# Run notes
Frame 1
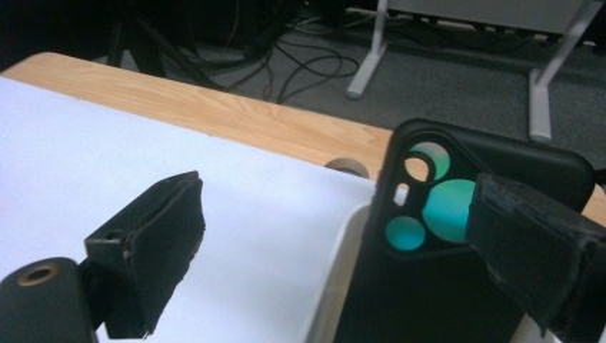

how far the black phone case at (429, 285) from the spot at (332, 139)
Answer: ~23.6 centimetres.
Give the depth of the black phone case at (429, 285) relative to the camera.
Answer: ~14.9 centimetres.
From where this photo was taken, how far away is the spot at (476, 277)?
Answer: ~14.0 centimetres.
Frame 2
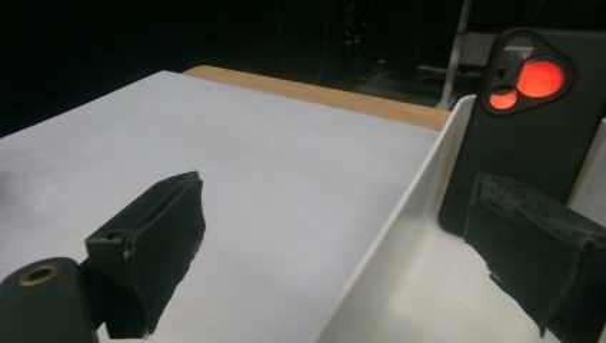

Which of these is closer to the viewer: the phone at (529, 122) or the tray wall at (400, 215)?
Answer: The tray wall.
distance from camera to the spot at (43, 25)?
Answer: ~91.5 centimetres.
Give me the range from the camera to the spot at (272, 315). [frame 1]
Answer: ~22.1 centimetres.
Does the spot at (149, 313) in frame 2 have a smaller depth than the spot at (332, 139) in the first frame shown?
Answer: Yes.
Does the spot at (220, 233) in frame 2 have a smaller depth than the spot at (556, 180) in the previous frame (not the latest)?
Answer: No.
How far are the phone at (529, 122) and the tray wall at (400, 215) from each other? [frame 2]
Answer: ~14.1 centimetres.
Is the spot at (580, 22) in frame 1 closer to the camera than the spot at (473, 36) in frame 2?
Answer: Yes.
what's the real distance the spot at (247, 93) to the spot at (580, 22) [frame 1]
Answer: ~133.6 centimetres.
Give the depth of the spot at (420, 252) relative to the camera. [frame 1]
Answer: ~14.5 centimetres.
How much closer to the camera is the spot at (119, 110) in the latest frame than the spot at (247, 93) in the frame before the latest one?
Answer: 94.6 centimetres.
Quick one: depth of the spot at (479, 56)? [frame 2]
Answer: ~147.4 centimetres.
